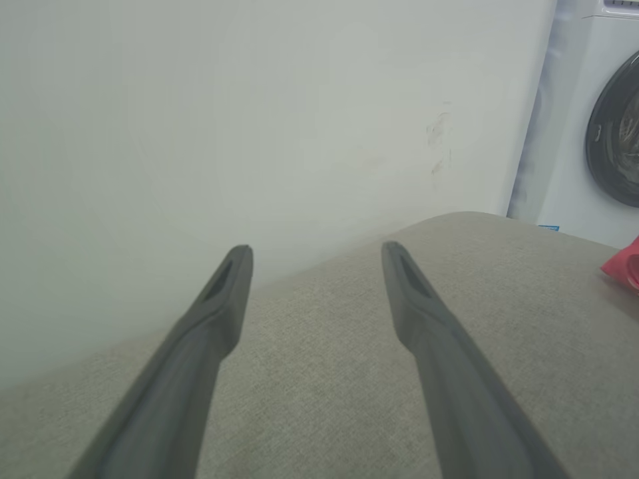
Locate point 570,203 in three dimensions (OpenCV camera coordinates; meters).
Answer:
(0.785, -0.113, 0.964)

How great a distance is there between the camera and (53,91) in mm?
302

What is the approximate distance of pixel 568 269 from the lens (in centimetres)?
35.4

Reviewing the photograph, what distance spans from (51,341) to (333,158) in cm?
44.2

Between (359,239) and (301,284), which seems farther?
(359,239)

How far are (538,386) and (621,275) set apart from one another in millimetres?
203

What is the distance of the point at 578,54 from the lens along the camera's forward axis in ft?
2.620

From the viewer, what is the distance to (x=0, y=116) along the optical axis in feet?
0.935

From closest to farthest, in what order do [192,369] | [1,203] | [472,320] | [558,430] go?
[192,369] → [558,430] → [472,320] → [1,203]

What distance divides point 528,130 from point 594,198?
0.962 feet

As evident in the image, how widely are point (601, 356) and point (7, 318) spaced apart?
54.6 centimetres

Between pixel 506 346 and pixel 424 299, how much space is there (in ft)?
0.691

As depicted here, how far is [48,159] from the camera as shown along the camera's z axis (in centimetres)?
31.7

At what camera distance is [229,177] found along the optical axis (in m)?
0.437

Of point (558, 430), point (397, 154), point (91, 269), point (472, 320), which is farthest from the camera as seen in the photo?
point (397, 154)

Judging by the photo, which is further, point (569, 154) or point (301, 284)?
point (569, 154)

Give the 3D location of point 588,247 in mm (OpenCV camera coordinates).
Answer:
(362, 11, 414)

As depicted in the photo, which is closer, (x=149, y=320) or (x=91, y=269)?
(x=91, y=269)

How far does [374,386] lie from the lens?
0.215 metres

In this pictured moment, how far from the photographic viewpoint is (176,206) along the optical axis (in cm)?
40.7

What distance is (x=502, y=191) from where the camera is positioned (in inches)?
39.60

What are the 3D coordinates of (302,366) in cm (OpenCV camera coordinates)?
(-1.2, 9.0, 23.5)

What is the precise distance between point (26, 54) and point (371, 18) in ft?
1.454
